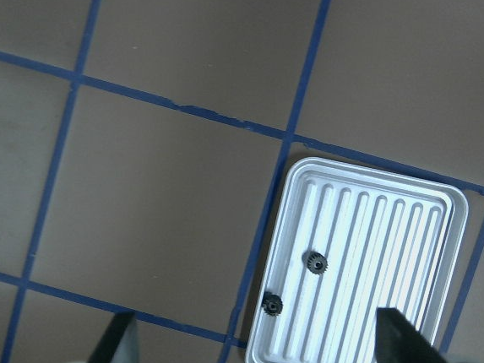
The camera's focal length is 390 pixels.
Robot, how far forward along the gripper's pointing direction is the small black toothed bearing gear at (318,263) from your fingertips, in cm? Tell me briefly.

25.9 cm forward.

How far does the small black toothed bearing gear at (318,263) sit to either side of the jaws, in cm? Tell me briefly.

Maybe 8.8 cm right.

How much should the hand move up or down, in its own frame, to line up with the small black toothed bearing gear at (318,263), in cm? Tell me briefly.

Move the gripper 6.5 cm down.

